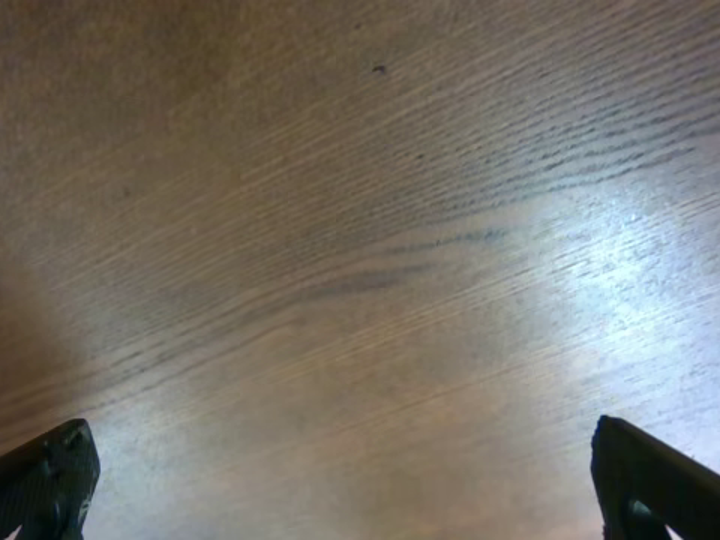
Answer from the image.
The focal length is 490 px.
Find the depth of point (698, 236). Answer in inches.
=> From the lens, point (698, 236) is about 8.5 in away.
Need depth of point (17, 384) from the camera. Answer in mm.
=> The distance between the lens and point (17, 384) is 236 mm.
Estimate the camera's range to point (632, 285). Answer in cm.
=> The depth of point (632, 285) is 22.7 cm.
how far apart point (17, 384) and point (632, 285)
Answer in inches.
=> The distance separating point (17, 384) and point (632, 285) is roughly 11.9 in.
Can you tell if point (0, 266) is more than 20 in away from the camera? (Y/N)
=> N
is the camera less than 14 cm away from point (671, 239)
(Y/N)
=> N
